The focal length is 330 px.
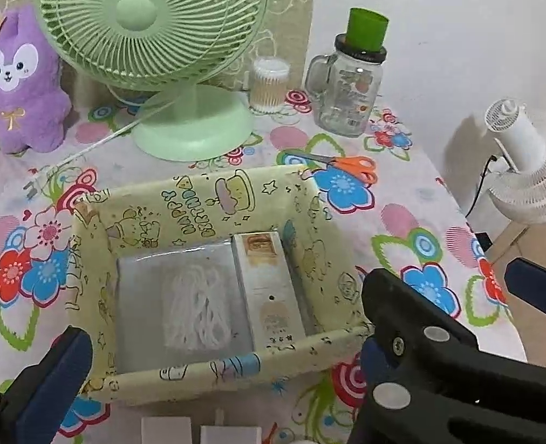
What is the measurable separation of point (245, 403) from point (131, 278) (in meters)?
0.154

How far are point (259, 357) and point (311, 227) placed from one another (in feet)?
0.399

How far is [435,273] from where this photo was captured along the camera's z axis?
1.152ft

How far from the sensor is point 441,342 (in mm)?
68

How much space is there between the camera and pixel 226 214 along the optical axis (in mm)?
293

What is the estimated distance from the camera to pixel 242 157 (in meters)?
0.422

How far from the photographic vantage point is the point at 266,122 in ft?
1.571

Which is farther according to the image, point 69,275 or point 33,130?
point 33,130

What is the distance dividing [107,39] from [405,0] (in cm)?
49.2

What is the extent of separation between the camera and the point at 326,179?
0.418 metres

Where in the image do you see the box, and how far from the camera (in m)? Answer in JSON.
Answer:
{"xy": [215, 378], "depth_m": 0.169}

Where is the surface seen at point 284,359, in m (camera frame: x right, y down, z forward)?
(0.008, 0.079, 0.181)

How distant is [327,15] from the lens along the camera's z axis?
0.460m

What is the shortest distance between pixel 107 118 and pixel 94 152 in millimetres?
85

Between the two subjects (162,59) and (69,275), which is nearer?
(69,275)

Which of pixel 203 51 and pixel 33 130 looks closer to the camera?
pixel 203 51

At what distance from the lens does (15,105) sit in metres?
0.328

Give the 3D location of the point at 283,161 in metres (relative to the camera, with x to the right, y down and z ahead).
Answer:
(0.015, -0.078, 0.428)
